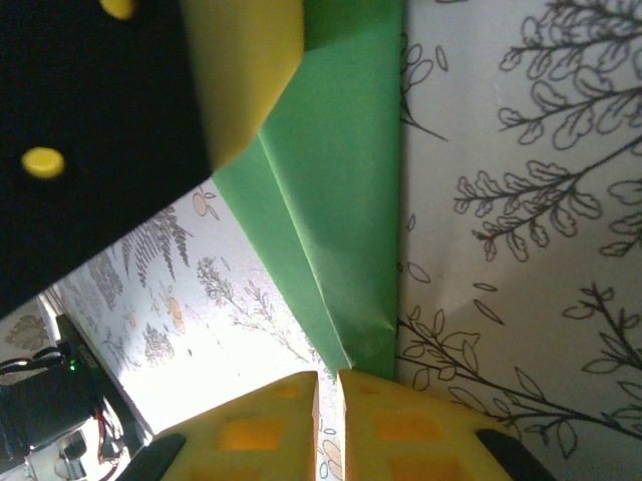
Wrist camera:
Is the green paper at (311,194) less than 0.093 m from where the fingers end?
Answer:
Yes
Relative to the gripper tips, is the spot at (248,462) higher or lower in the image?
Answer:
Lower
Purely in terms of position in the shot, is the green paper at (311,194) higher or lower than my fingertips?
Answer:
Higher
